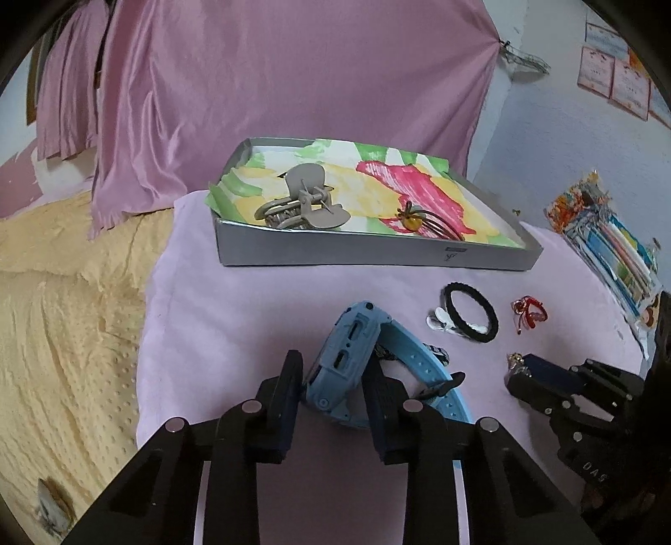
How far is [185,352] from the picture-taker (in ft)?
0.400

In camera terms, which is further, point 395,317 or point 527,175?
point 527,175

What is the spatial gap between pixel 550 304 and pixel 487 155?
4.448 feet

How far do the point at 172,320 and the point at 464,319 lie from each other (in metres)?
0.202

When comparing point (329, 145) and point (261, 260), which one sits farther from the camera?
point (329, 145)

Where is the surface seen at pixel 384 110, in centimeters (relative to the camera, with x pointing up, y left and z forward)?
(70.7, -20.6, 80.7)

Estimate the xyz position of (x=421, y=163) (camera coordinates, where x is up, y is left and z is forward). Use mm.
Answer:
(215, -149, 375)

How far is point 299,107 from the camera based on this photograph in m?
0.727

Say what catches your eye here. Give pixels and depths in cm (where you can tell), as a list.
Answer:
- blue watch (350, 352): 9.9 cm
- yellow blanket (63, 315)
- colourful packet (608, 243)
- gold hairpin (420, 220): 24.5 cm

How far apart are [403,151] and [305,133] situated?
0.593m

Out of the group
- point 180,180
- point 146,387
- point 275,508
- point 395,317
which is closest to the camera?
point 275,508

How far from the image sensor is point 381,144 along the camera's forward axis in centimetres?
90.2

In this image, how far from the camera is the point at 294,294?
0.166 meters

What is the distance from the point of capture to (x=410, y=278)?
0.197 meters

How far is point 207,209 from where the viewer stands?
21.5 centimetres

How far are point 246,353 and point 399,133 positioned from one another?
3.490 feet

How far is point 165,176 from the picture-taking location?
542 mm

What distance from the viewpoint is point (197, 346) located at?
4.98 inches
